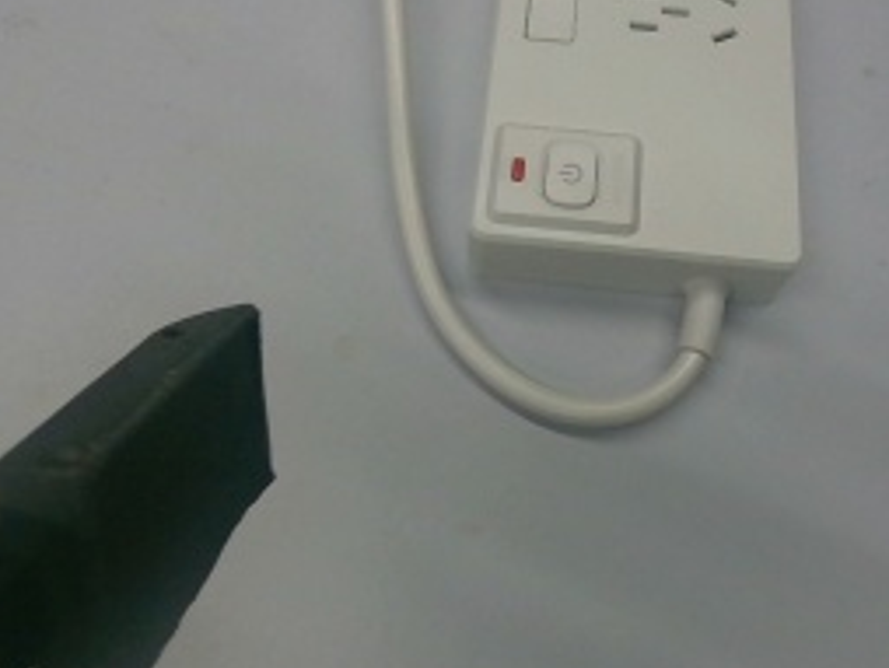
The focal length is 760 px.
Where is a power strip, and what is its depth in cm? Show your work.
Location: (642, 134)
Opposite edges: (491, 87), (792, 87)
Size in pixels = 792 - 491 = 301 px
Actual size ≈ 8.2 cm
Distance from the camera = focal length * actual size / size in pixels = 760 * 8.2 / 301 = 20.7 cm
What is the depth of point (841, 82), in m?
0.24
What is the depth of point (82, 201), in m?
0.22
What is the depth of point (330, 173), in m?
0.22
